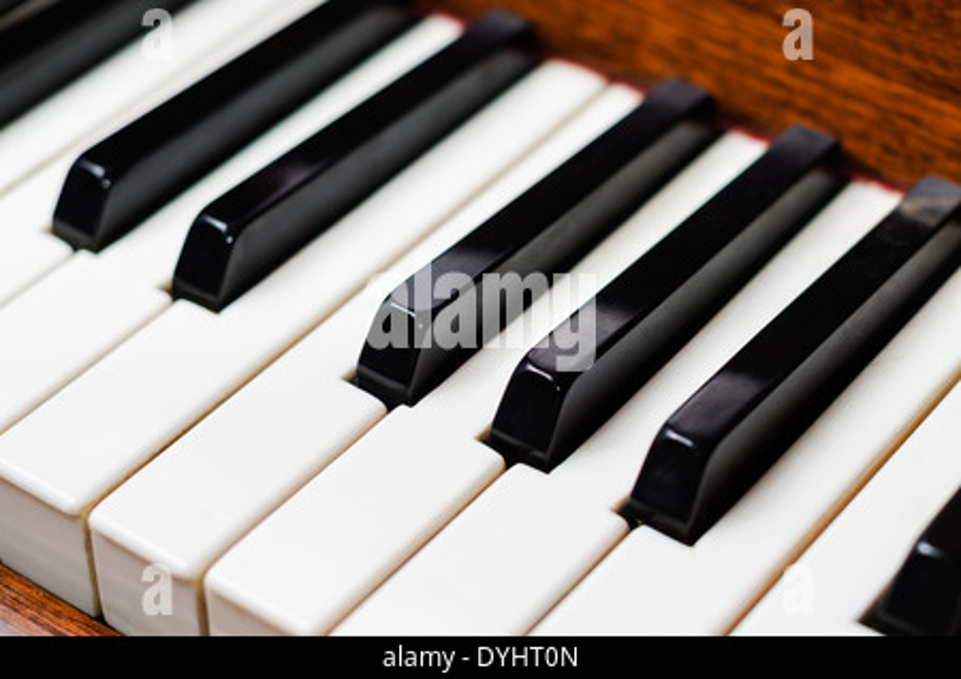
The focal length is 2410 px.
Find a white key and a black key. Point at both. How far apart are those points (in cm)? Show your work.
White key: pixel (426, 419), depth ≈ 37.8 cm
Black key: pixel (349, 163), depth ≈ 42.3 cm
Offset across the image ≈ 4.6 cm
Depth offset = 42.3 - 37.8 = 4.5 cm
Straight-line distance = √(offset across the image² + depth offset²) = √(4.6² + 4.5²) = 6.4 cm
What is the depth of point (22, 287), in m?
0.406
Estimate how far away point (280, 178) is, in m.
0.414
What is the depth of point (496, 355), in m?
0.391
